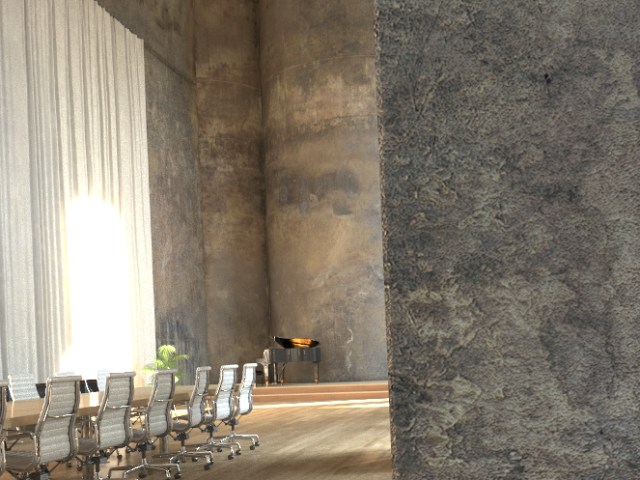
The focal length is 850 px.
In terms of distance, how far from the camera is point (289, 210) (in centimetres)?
2386

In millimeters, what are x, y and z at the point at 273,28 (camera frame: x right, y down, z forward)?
(-1318, -5824, 24808)

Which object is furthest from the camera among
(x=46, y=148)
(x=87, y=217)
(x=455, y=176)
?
(x=87, y=217)

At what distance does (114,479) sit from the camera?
6.62 meters

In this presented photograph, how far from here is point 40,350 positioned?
14849 mm

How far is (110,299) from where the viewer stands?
17.7 m

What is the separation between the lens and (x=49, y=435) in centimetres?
567

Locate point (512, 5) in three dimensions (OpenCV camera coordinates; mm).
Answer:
(274, -331, 1294)

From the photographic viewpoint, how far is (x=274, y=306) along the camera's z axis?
24375mm

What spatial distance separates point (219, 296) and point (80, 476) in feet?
52.7

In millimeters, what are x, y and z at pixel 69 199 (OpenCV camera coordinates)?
(-4855, -779, 16502)

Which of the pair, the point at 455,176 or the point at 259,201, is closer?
the point at 455,176

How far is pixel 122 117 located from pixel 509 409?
18.8 meters

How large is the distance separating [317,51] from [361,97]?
1749 millimetres

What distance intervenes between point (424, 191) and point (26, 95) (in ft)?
50.1

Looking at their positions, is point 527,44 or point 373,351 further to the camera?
point 373,351

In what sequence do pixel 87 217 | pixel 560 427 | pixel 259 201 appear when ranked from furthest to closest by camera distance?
pixel 259 201
pixel 87 217
pixel 560 427

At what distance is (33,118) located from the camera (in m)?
15.4

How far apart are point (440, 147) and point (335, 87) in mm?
22578

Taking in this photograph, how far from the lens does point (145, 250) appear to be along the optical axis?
1977 centimetres

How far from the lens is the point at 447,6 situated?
1314mm

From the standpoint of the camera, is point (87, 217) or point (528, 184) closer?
point (528, 184)

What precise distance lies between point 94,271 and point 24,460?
38.7 feet
